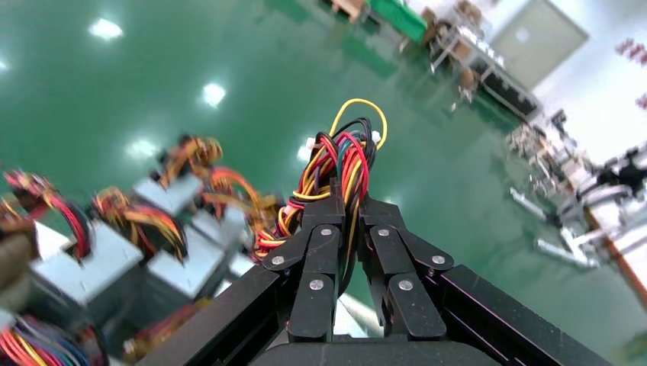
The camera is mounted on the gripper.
is point <595, 278> behind point <259, 213> depth-wise
[A] No
[B] Yes
Answer: [B] Yes
How far is point <552, 204> from me, looking through this camera?
[A] 4.31 m
[B] 12.72 m
[C] 2.51 m
[D] 7.40 m
Answer: [A] 4.31 m
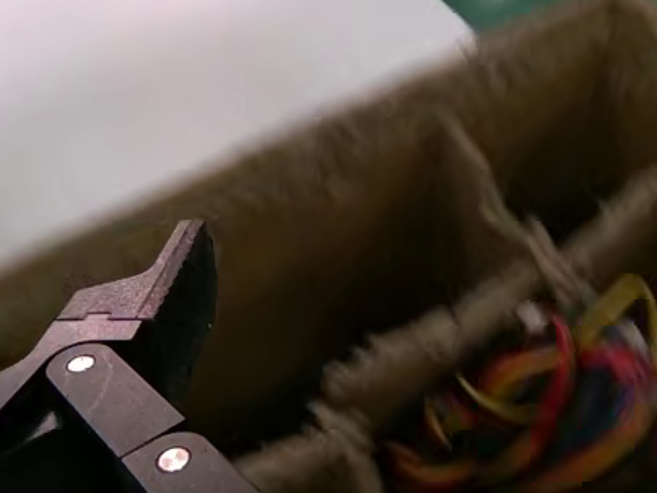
is point <340, 170> behind point <215, 122> depth-wise
[A] Yes
[B] No
Answer: [B] No
How far is point <215, 106> from me, looking through this camera?
[A] 0.60 m
[B] 1.10 m
[C] 0.18 m
[D] 0.33 m
Answer: [A] 0.60 m
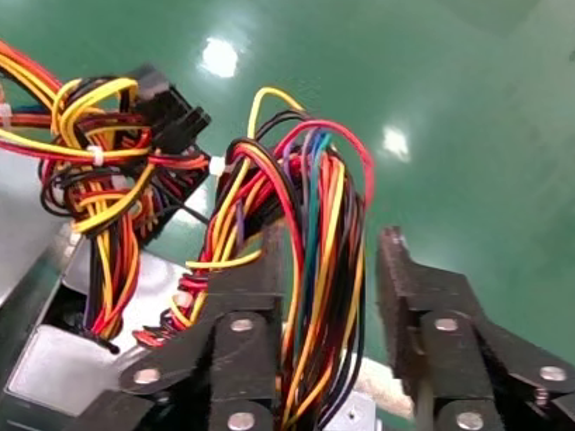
is point <173, 421> behind point <165, 207> depth-wise
[A] No
[B] Yes
Answer: [A] No
How far is point <142, 403> from me, looking through this camera?
[A] 0.06 m
[B] 0.10 m
Answer: [B] 0.10 m
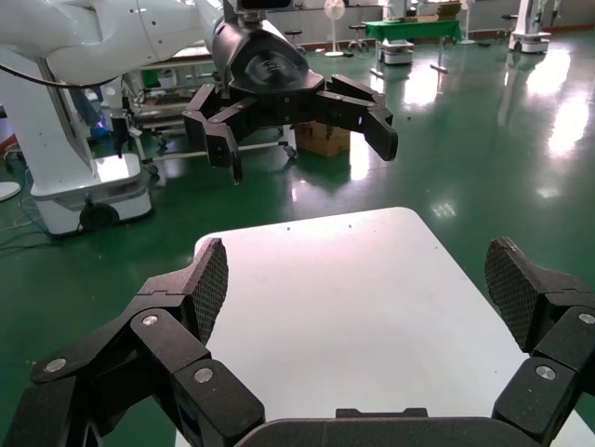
is point <21, 245> behind point <456, 291> depth-wise
[A] Yes
[B] No
Answer: [A] Yes
How far is point <386, 304> from me, looking through this camera?
[A] 0.53 m
[B] 0.77 m
[C] 1.13 m
[D] 1.66 m
Answer: [B] 0.77 m
